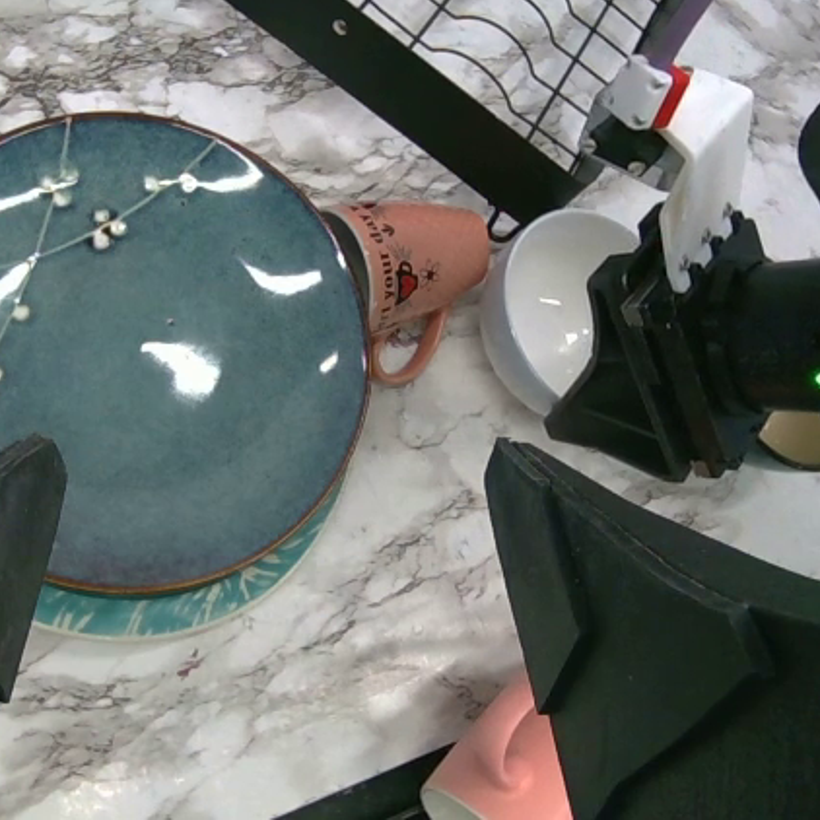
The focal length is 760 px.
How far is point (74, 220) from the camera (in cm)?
34.6
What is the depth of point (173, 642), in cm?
35.2
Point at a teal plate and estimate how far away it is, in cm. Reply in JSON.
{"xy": [65, 611], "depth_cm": 31.8}
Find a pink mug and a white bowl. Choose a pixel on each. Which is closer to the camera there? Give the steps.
Pink mug: at (502, 772), depth ≈ 31.7 cm
White bowl: at (537, 306), depth ≈ 43.1 cm
Depths: 31.7 < 43.1
Answer: pink mug
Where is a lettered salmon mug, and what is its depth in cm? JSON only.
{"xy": [414, 255], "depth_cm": 37.1}
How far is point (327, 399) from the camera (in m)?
0.355
